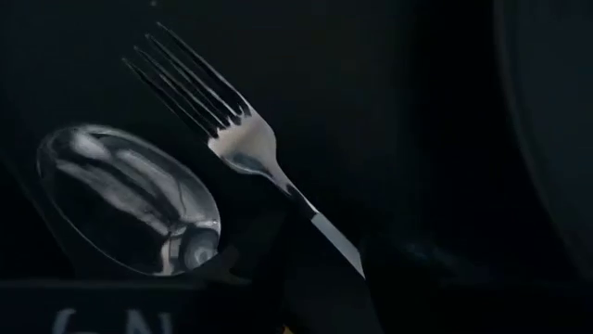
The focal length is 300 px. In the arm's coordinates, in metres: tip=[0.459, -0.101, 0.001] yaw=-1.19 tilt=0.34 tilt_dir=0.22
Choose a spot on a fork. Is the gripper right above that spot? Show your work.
Fork: pixel (233, 139)
Where the gripper would land: (326, 222)
Offset right in the picture ~ -0.032 m
Offset up in the picture ~ 0.029 m
Picture right, in the arm's axes = (cos(yaw), sin(yaw)) = (cos(-1.19), sin(-1.19)) = (0.372, -0.928)
Picture up, in the arm's axes = (-sin(yaw), cos(yaw)) = (0.928, 0.372)
Move = offset right * picture right + offset up * picture up = -0.032 * (0.372, -0.928) + 0.029 * (0.928, 0.372) = (0.015, 0.040) m
Target = tip + move = (0.459, -0.101) + (0.015, 0.040) = (0.474, -0.061) m
Length of the move = sqrt(0.015**2 + 0.040**2) = 0.043 m
Lined up (within 0.02 m)? 0.043 >= 0.02, so no
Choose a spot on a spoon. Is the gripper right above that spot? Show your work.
Spoon: pixel (129, 208)
Where the gripper would land: (326, 222)
Offset right in the picture ~ -0.069 m
Offset up in the picture ~ 0.006 m
Picture right, in the arm's axes = (cos(yaw), sin(yaw)) = (cos(-1.19), sin(-1.19)) = (0.372, -0.928)
Picture up, in the arm's axes = (-sin(yaw), cos(yaw)) = (0.928, 0.372)
Move = offset right * picture right + offset up * picture up = -0.069 * (0.372, -0.928) + 0.006 * (0.928, 0.372) = (-0.020, 0.066) m
Target = tip + move = (0.459, -0.101) + (-0.020, 0.066) = (0.439, -0.035) m
Length of the move = sqrt((-0.020)**2 + 0.066**2) = 0.069 m
Lined up (within 0.02 m)? 0.069 >= 0.02, so no
